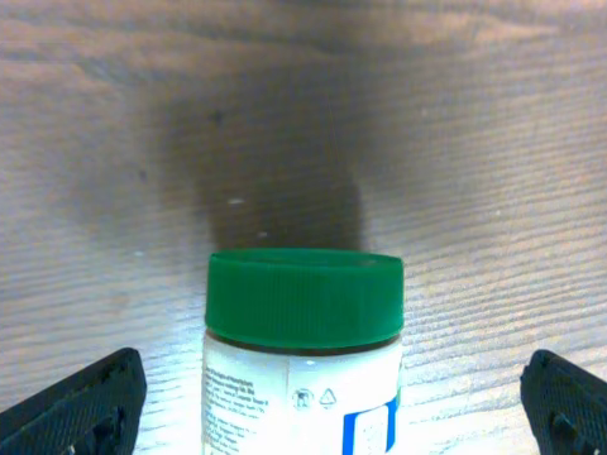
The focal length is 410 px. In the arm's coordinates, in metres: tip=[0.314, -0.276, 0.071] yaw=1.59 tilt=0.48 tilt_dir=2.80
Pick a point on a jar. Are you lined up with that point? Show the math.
Jar: at (300, 383)
Spot straight below the gripper: (318, 357)
Error right in the picture ≈ -0.005 m
Error up in the picture ≈ -0.007 m
Picture right, in the arm's axes = (cos(yaw), sin(yaw)) = (cos(1.59), sin(1.59)) = (-0.019, 1.000)
Picture up, in the arm's axes = (-sin(yaw), cos(yaw)) = (-1.000, -0.019)
Move = error right * picture right + error up * picture up = -0.005 * (-0.019, 1.000) + (-0.007) * (-1.000, -0.019) = (0.007, -0.005) m
New position = tip + move = (0.314, -0.276) + (0.007, -0.005) = (0.321, -0.281) m
Distance to move = sqrt(0.007^2 + (-0.005)^2) = 0.009 m
Lined up (within 0.02 m)? 0.009 < 0.02, so yes
